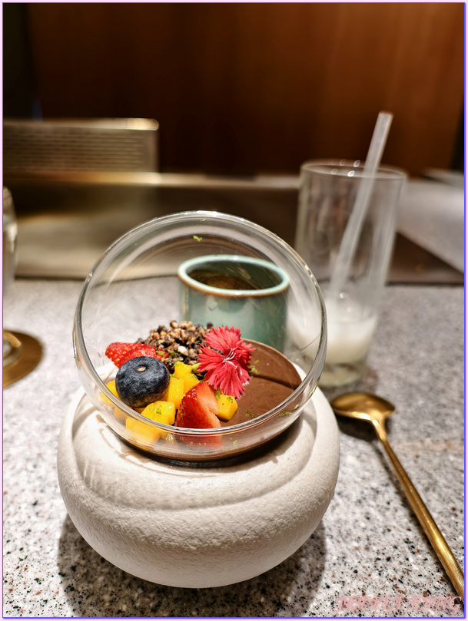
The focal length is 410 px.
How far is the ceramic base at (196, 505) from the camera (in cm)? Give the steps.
Opposite edges: (58, 481), (337, 481)
True size ≈ 13.4 cm
Size in pixels = 337 - 58 = 279 px
Depth = focal length * true size / size in pixels = 410 * 13.4 / 279 = 19.7 cm
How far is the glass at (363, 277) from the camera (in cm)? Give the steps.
Opposite edges: (359, 161), (320, 385)
True size ≈ 15.3 cm
Size in pixels = sqrt((359 - 320)^2 + (385 - 161)^2) = 227 px
Depth = focal length * true size / size in pixels = 410 * 15.3 / 227 = 27.6 cm
